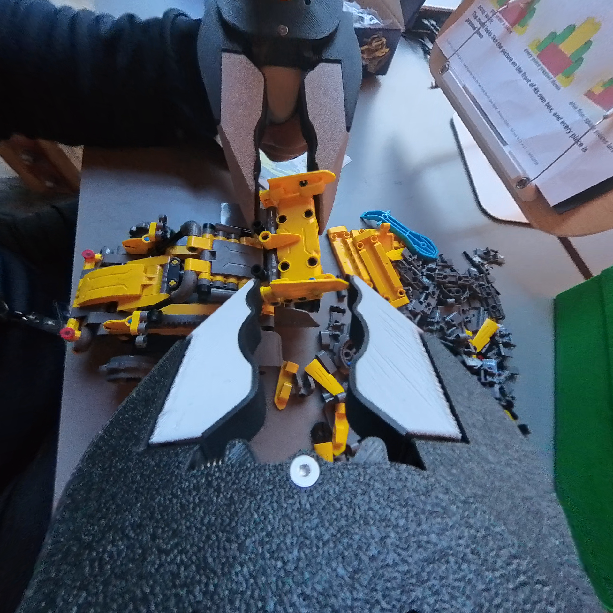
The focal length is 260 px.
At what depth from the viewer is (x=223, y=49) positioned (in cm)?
15.0

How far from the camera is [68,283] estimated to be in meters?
0.31

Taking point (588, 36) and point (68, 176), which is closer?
point (588, 36)

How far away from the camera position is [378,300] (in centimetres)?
11.4

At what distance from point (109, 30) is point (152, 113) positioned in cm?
5.9

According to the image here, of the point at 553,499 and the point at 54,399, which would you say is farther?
the point at 54,399

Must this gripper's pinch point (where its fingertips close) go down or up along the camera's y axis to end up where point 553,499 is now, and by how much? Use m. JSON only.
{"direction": "down", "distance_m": 0.053}

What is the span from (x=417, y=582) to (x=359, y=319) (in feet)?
0.24

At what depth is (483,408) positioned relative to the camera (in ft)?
0.23

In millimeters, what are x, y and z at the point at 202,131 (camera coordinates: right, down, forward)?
(-110, -185, 272)

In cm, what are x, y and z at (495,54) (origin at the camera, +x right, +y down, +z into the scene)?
(22.1, -29.5, 30.1)

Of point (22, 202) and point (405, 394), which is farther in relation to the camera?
point (22, 202)

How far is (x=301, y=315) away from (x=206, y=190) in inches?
7.36

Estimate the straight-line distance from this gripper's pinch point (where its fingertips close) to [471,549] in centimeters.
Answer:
12.6

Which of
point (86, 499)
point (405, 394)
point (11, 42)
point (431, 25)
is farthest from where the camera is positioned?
point (431, 25)

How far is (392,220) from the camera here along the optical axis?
0.971 feet

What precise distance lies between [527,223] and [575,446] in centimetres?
28.6

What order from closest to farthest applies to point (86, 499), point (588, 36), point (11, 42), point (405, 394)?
point (86, 499), point (405, 394), point (11, 42), point (588, 36)

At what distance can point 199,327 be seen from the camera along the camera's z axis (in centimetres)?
9.7

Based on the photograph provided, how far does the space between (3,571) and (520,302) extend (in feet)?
1.75

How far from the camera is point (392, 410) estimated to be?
0.07m

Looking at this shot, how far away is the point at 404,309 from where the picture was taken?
0.27 metres

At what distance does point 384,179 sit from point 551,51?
0.19 m

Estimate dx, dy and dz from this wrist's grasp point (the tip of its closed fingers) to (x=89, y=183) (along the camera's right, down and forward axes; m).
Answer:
(-0.218, -0.110, 0.106)

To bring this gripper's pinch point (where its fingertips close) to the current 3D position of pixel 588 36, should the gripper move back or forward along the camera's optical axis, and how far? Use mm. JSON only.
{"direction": "forward", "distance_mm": 95}

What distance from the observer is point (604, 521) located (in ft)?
0.62

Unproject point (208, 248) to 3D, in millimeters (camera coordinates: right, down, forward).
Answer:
(-62, -37, 163)
